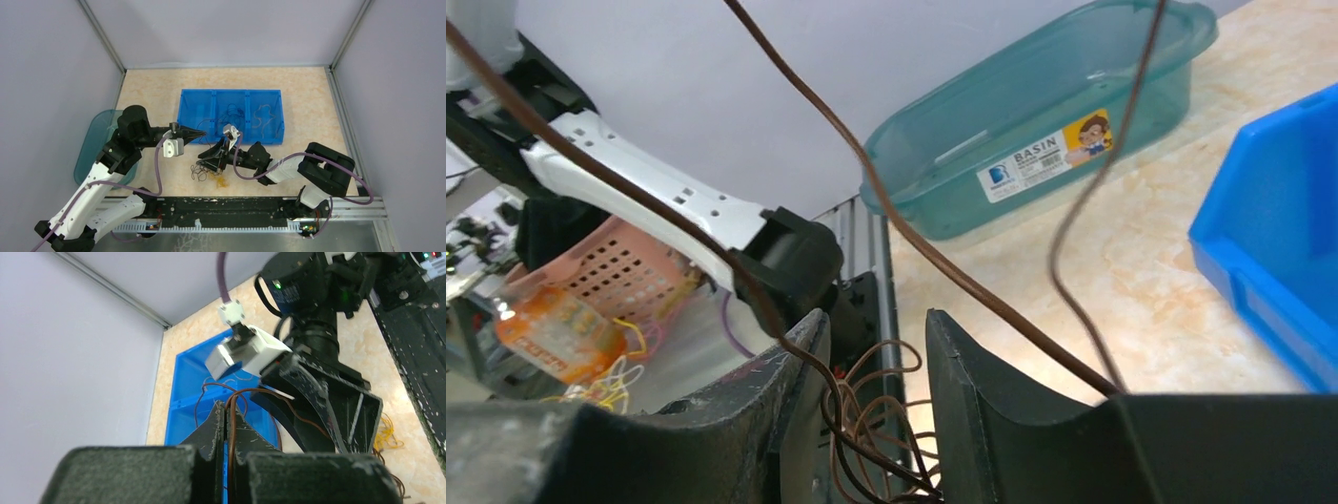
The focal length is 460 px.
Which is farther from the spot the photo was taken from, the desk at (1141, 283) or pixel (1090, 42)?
Pixel (1090, 42) lies farther out.
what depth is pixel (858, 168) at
Around 0.678 m.
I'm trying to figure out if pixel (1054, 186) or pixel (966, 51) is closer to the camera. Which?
Pixel (1054, 186) is nearer the lens.
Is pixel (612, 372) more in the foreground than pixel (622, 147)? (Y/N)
N
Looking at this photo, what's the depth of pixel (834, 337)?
Somewhere near 0.404 m.
